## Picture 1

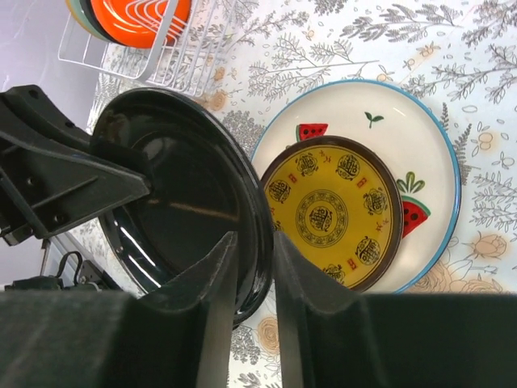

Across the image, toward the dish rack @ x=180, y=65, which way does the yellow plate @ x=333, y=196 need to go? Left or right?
left
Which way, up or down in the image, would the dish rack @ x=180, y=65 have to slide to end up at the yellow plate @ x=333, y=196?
down
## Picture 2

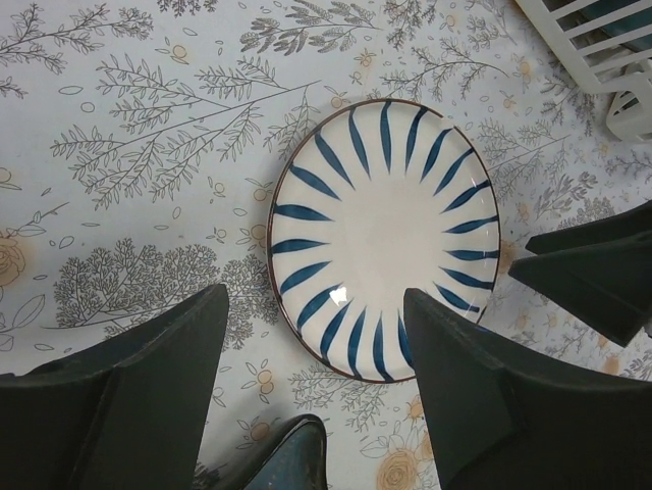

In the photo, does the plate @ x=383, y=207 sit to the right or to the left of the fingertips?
right
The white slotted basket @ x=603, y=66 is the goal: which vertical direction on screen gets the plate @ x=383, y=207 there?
up
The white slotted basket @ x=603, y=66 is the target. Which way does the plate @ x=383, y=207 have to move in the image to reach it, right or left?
right
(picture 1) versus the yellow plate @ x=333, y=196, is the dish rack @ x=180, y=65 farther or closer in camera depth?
farther
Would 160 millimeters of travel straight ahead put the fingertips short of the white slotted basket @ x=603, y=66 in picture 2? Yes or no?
yes
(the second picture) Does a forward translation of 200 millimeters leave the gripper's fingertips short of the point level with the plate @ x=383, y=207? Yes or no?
no
